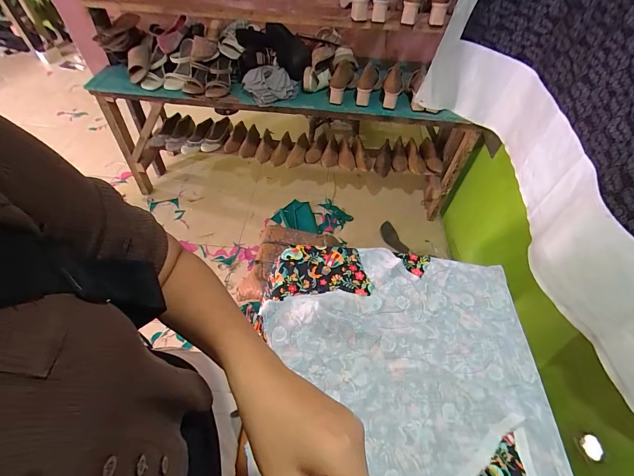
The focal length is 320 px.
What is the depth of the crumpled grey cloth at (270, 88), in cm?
122.4
